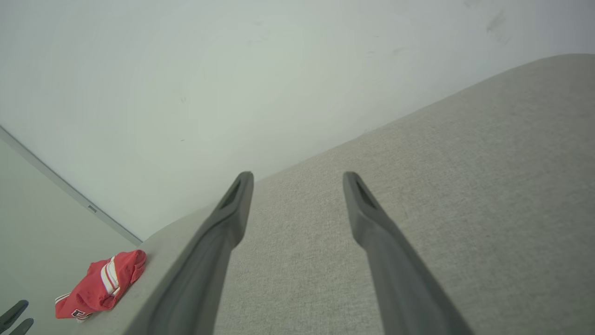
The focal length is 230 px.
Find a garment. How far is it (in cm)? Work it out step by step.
Pixel: (112, 273)
Edge pixels: (69, 317), (138, 250)
Apparent size = √((138 − 69)² + (317 − 250)²) = 96 px
Real size ≈ 18.5 cm
Distance = focal length × real size / apparent size = 230 × 18.5 / 96 = 44.3 cm
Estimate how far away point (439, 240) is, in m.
0.20
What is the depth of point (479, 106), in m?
0.31
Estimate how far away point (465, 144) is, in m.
0.27
